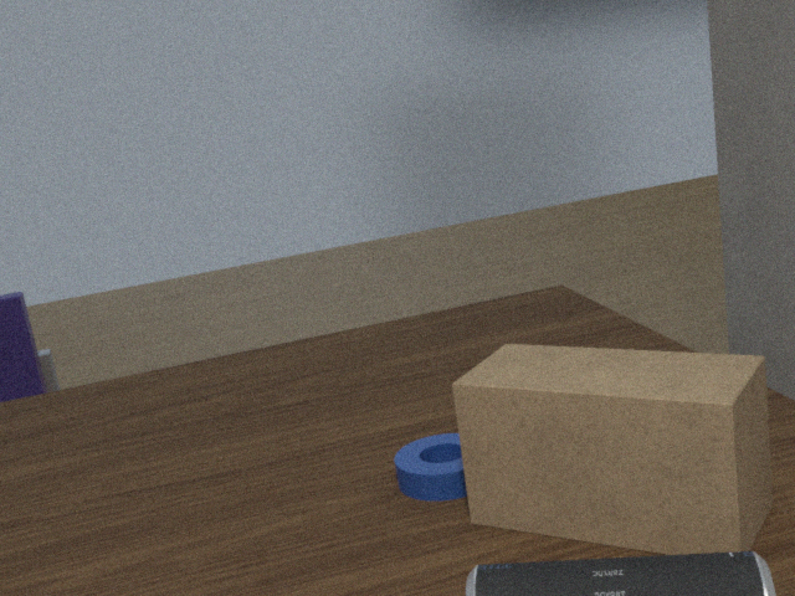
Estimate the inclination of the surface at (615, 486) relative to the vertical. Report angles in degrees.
0°
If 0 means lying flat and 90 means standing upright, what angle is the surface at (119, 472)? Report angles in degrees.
0°
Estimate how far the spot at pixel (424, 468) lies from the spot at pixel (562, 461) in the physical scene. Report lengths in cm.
12 cm
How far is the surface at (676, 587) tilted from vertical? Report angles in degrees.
59°
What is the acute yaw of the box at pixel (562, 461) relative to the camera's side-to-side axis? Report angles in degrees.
32°
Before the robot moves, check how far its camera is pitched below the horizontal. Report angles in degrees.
15°
